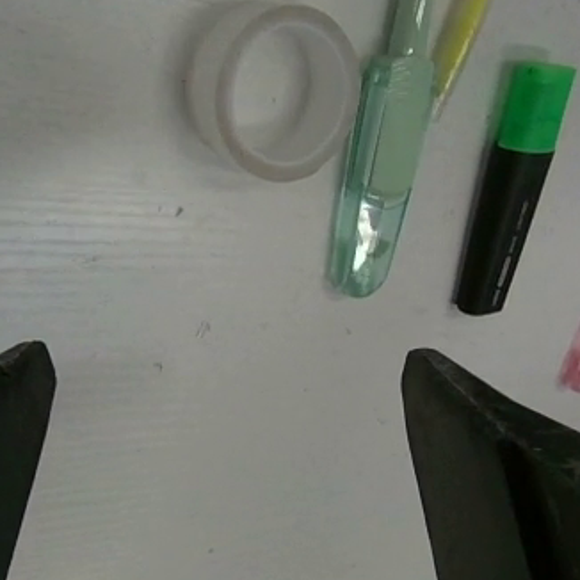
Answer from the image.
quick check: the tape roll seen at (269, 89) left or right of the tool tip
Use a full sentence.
Horizontally, the tape roll seen at (269, 89) is offset from the gripper to the right.

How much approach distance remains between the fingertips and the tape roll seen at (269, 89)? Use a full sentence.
Projected onto the approach axis, the distance from the fingertips to the tape roll seen at (269, 89) comes to 10.1 centimetres.

